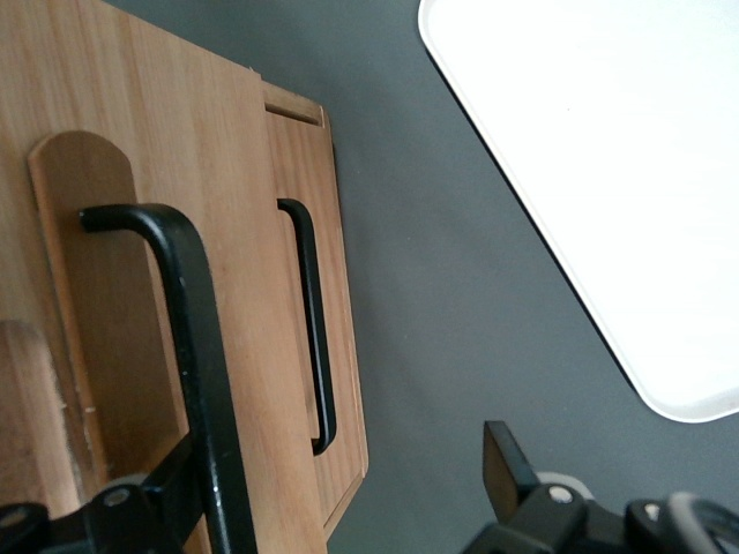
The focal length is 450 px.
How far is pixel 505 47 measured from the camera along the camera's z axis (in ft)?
1.071

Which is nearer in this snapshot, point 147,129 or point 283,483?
point 147,129

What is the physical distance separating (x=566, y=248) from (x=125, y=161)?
0.297 meters

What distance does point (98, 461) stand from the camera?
0.423ft

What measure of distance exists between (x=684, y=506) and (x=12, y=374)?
17.1cm

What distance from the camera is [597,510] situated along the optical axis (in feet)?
0.323

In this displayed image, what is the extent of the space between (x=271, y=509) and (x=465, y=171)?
27.2 cm

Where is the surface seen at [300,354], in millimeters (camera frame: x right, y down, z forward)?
(-49, 51, 292)

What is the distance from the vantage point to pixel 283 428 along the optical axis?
0.223m

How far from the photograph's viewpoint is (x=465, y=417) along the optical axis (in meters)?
0.394

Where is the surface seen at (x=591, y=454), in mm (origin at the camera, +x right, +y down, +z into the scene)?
(178, 145, 362)

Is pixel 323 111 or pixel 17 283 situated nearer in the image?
pixel 17 283

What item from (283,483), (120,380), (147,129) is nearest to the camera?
(120,380)

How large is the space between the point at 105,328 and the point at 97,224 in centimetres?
3.2

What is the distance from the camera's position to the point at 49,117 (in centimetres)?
13.2

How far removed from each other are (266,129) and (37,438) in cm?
17.3

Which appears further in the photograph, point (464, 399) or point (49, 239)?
point (464, 399)

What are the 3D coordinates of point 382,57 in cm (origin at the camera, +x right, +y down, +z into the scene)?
(0.6, -17.9, 35.9)

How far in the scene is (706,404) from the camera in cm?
32.5

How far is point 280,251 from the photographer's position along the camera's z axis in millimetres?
239

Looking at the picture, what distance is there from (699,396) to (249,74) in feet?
1.228

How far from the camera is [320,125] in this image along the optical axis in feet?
1.223

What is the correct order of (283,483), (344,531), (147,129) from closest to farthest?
(147,129) → (283,483) → (344,531)
